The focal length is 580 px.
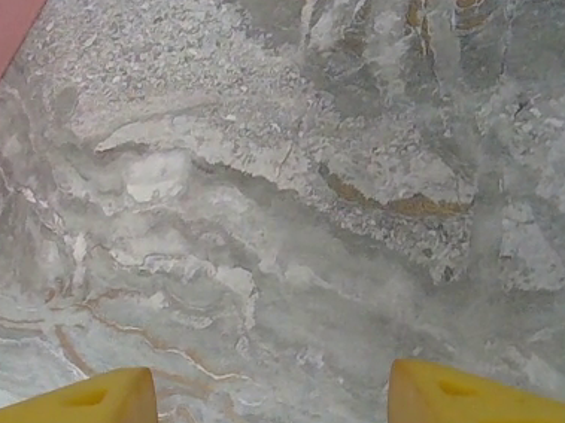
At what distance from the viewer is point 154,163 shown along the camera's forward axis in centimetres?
18.1

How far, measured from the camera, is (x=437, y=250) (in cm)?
14.1

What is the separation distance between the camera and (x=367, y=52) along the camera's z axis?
0.153 metres

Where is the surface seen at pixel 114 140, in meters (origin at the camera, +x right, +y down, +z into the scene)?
(-0.056, -0.023, 0.189)

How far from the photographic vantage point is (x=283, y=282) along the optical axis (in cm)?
15.8

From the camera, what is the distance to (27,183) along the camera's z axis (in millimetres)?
205

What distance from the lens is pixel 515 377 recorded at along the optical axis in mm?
131

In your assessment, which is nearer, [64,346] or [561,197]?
[561,197]

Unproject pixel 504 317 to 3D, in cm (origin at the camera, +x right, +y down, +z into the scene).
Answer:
(5.0, 2.4, 13.3)

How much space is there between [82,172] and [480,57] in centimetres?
13.0

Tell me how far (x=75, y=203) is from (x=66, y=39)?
2.39 inches

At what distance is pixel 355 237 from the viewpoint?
0.493 feet

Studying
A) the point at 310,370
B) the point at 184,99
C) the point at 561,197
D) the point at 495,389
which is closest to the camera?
the point at 495,389

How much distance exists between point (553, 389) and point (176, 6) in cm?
14.9

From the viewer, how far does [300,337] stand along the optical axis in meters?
0.155

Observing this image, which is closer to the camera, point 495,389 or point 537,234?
point 495,389

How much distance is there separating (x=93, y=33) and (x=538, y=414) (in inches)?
7.12

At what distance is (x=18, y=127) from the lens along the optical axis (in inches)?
8.27

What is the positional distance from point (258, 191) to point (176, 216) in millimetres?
29

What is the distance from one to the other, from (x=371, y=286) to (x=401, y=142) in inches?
1.46

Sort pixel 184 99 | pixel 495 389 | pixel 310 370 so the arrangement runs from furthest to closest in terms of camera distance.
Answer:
1. pixel 184 99
2. pixel 310 370
3. pixel 495 389

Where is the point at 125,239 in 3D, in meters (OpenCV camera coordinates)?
(-0.049, 0.009, 0.183)
